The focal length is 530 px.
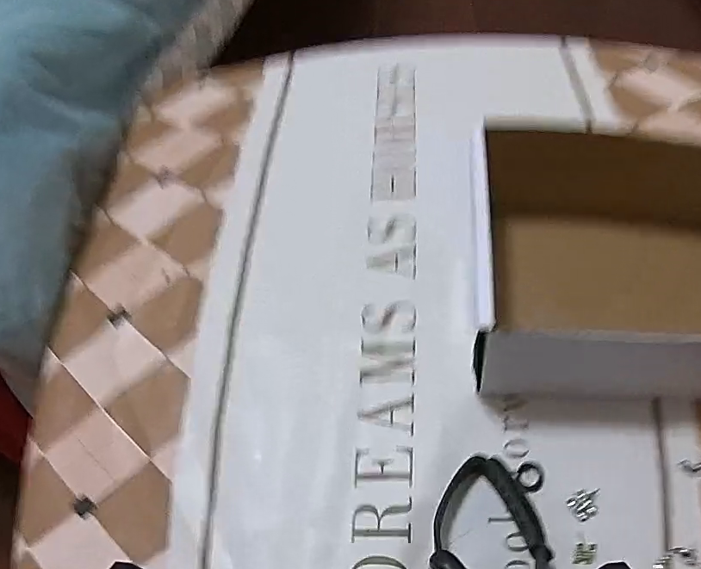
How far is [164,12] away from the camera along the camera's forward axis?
0.461 metres

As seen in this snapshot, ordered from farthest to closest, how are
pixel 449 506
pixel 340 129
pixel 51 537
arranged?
pixel 340 129 > pixel 51 537 > pixel 449 506

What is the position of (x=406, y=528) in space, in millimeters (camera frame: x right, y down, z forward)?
(25, 108, 216)

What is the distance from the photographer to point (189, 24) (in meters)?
0.530

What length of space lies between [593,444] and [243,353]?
186 mm

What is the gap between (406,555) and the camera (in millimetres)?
209

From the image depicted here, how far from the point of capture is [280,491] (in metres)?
0.236

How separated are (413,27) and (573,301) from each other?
116.6cm

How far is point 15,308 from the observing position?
29.8 centimetres

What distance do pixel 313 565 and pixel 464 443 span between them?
0.090 m

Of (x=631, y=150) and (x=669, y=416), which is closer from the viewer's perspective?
(x=669, y=416)

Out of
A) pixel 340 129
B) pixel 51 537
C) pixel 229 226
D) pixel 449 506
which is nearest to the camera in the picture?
pixel 449 506

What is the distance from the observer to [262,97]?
1.329 feet

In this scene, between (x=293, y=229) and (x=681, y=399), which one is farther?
(x=293, y=229)

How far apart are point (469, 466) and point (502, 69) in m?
0.305

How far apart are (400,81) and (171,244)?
20.6cm

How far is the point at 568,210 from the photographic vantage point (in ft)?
0.947

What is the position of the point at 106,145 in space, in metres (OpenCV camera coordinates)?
(-0.194, -0.122, 0.389)

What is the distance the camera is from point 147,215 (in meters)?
0.356

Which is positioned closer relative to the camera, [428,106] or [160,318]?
[160,318]

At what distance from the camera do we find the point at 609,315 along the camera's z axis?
0.254 m

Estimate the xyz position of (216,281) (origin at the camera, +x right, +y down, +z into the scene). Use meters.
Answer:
(-0.079, -0.003, 0.310)

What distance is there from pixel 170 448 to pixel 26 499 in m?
0.109
